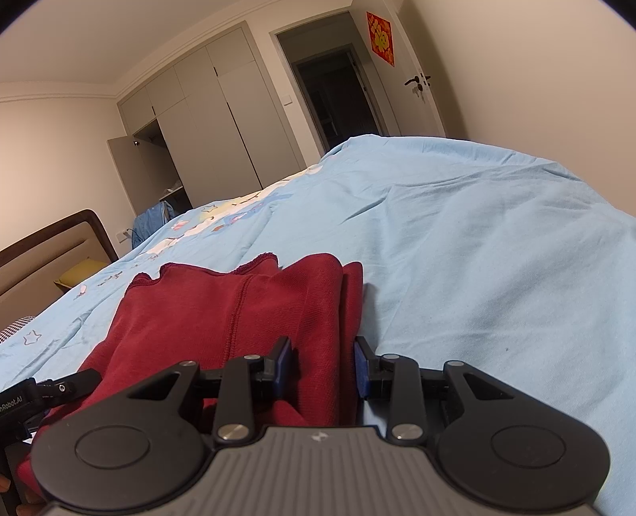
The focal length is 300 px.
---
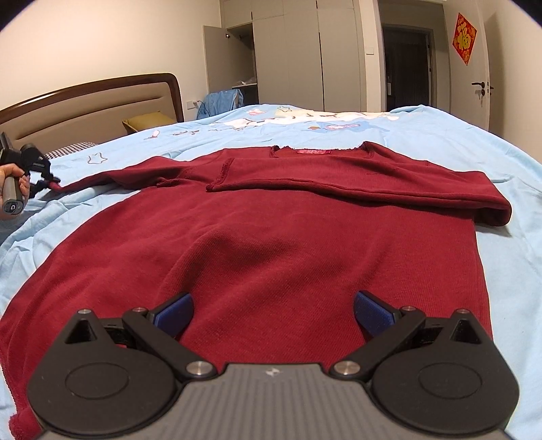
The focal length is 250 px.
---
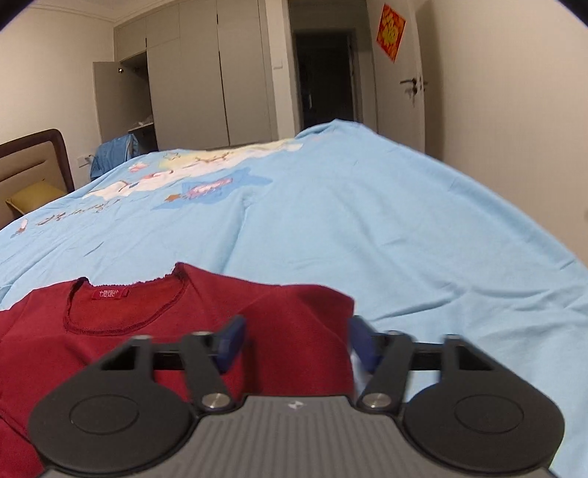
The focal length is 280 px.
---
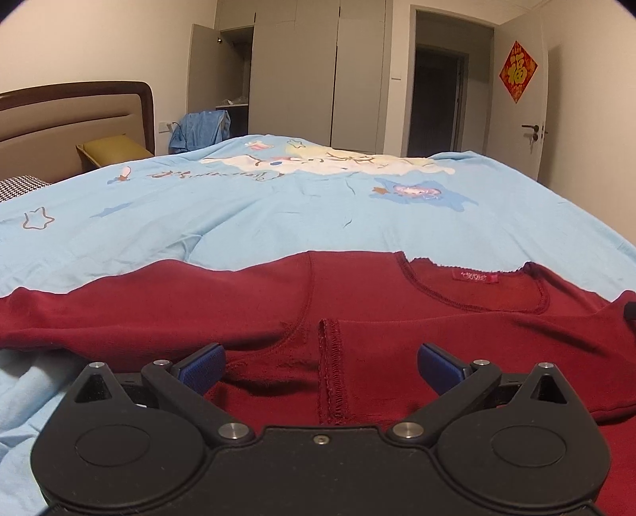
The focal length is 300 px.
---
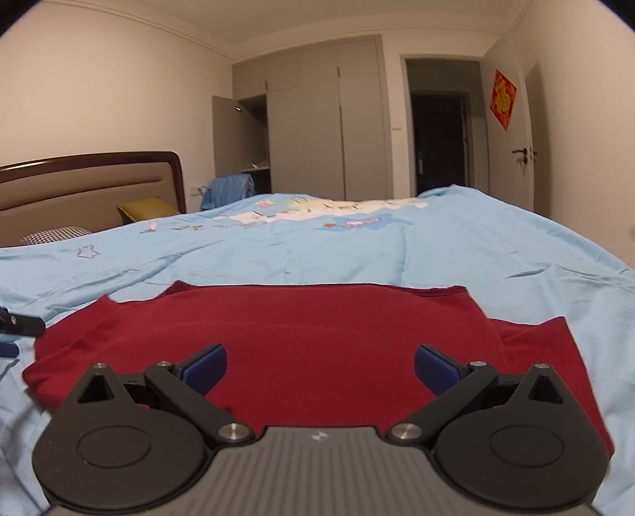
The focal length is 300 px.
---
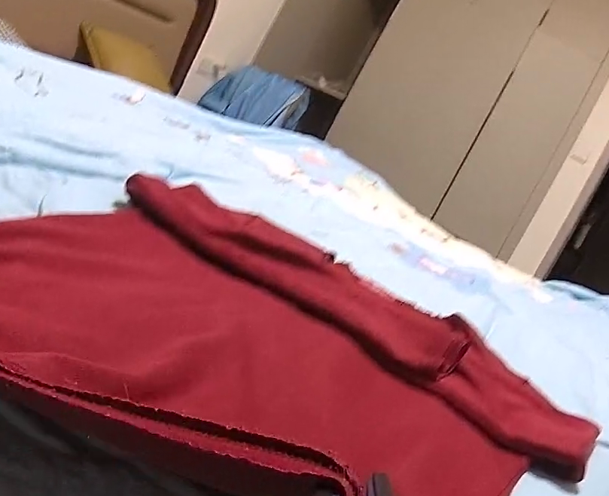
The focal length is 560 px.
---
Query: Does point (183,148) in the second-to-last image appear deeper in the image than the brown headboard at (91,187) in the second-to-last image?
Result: yes
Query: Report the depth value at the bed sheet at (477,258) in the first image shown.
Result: The photo places the bed sheet at (477,258) in the first image shown at a depth of 0.16 m.
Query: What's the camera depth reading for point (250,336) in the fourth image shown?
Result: The camera depth at point (250,336) in the fourth image shown is 0.18 m.
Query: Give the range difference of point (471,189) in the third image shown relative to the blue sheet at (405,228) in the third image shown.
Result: Relative to the camera, point (471,189) in the third image shown is deeper than the blue sheet at (405,228) in the third image shown by 0.06 m.
